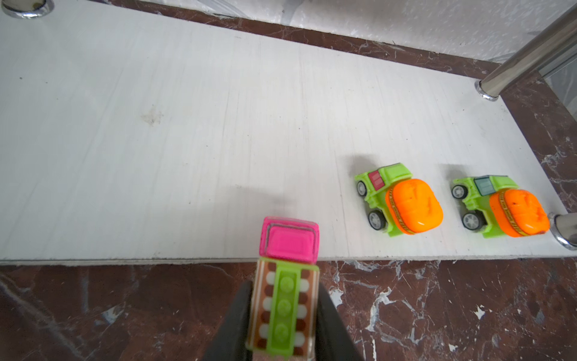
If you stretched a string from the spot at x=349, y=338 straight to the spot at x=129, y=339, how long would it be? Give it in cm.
Approximately 16.7 centimetres.
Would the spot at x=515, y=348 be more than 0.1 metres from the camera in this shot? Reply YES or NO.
YES
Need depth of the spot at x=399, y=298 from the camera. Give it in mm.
194 millimetres, roughly.
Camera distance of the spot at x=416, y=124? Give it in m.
Maybe 0.199 metres.
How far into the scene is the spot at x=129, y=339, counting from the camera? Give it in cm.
It's about 14.5 centimetres away.
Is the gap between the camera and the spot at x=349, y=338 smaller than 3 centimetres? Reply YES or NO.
NO
